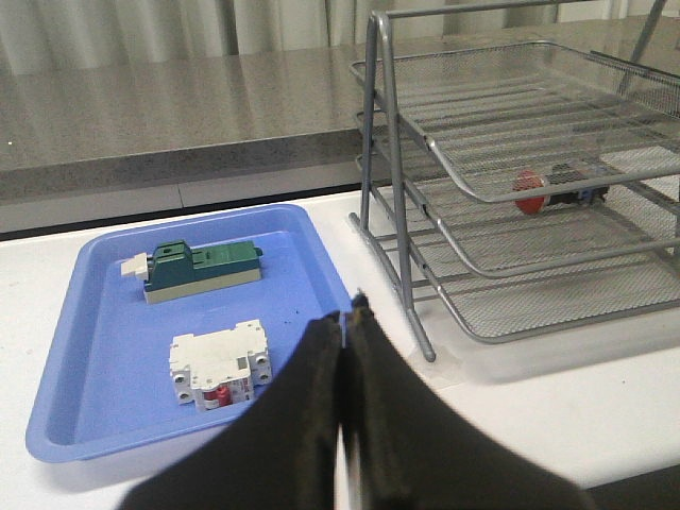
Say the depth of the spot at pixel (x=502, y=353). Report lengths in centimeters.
Depth: 45.2 cm.
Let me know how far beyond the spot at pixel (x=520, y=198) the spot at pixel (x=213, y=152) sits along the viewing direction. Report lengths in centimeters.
Roughly 29.3 cm farther from the camera.
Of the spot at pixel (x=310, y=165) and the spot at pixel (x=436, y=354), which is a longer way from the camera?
My answer is the spot at pixel (x=310, y=165).
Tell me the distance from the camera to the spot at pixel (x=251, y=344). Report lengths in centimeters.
I'd estimate 42.2 cm.
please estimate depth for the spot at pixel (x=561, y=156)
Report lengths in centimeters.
It's about 44.2 cm away.
